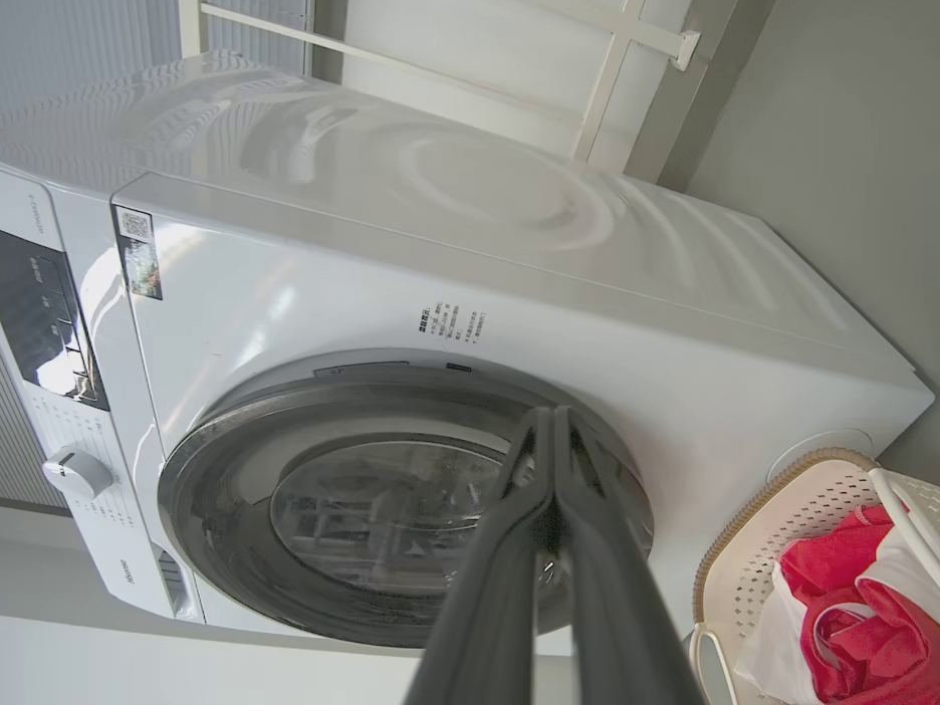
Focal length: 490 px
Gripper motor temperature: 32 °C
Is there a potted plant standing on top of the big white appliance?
No, there isn't
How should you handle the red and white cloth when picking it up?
Pinch a fold and lift gently
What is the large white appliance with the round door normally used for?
It is normally used for washing clothes.
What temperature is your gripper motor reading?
My gripper motor is reading 32 °C.
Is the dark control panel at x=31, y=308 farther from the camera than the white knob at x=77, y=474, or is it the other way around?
Measured from the camera, the farther of the dark control panel at x=31, y=308 and the white knob at x=77, y=474 is the white knob.
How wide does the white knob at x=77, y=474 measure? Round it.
The white knob at x=77, y=474 is roughly 0.06 metres across.
